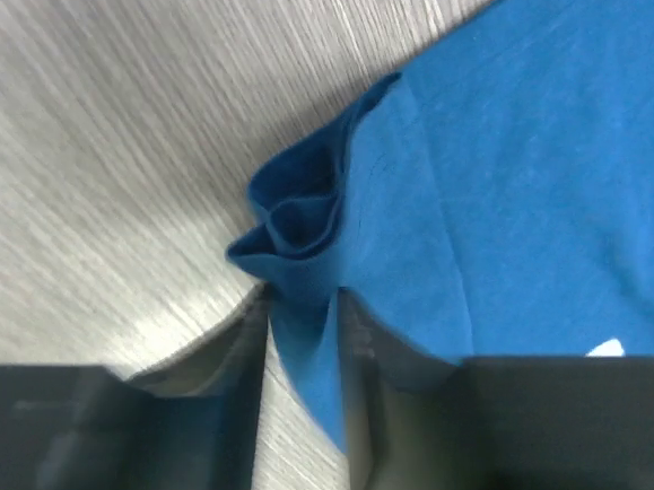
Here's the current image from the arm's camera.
depth of point (615, 46)
[cm] Answer: 21.3
I'd like the distance from the camera to point (525, 312). [cm] Answer: 27.4
Can you estimate how far point (44, 307) is from point (360, 482), in cm? Answer: 13.5
Range to point (450, 178), in cm? Answer: 20.6
Depth to point (44, 307), please. [cm] Answer: 15.8
